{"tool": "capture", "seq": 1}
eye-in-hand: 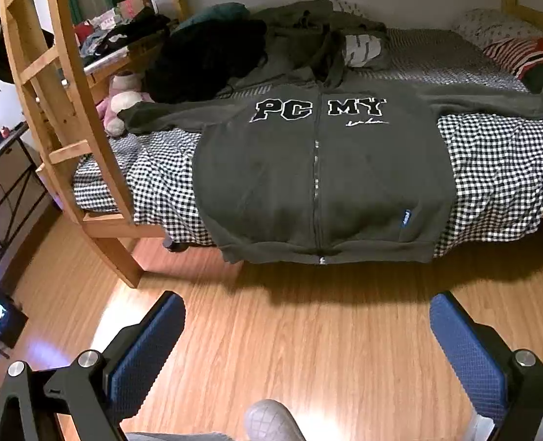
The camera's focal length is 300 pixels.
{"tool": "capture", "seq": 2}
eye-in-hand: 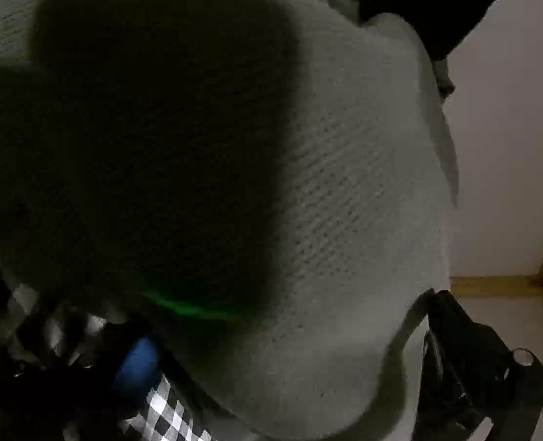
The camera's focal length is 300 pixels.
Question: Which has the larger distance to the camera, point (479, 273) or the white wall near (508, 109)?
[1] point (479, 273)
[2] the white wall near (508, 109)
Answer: 1

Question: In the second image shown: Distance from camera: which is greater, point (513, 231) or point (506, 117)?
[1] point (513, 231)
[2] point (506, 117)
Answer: 1

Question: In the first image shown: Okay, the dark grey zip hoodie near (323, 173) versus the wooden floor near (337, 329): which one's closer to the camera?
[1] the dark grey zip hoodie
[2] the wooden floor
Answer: 1

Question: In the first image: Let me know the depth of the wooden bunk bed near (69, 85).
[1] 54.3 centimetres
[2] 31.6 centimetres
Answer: 1

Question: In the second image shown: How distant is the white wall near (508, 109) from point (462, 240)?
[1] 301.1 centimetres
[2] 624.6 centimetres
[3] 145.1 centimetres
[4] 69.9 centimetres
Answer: 4

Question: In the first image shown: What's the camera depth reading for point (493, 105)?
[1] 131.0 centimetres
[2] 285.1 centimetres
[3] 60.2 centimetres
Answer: 3

